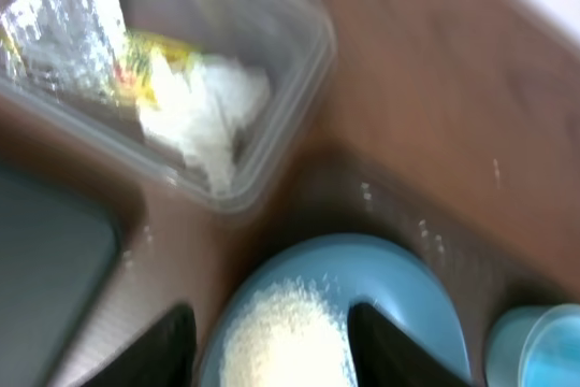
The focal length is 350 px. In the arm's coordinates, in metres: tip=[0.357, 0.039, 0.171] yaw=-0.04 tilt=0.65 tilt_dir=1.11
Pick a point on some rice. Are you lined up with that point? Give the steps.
Rice: at (287, 349)
Spot straight below the gripper: (200, 268)
Offset right in the picture ≈ 0.066 m
Offset up in the picture ≈ -0.061 m
Picture right, in the arm's axes = (cos(yaw), sin(yaw)) = (cos(-0.04), sin(-0.04)) = (0.999, -0.040)
Picture up, in the arm's axes = (-sin(yaw), cos(yaw)) = (0.040, 0.999)
Move = offset right × picture right + offset up × picture up = 0.066 × (0.999, -0.040) + (-0.061) × (0.040, 0.999) = (0.063, -0.064) m
New position = tip + move = (0.357, 0.039) + (0.063, -0.064) = (0.420, -0.025) m
Distance to move = √(0.063² + (-0.064)²) = 0.090 m
Lined up (within 0.02 m)? 0.090 ≥ 0.02, so no
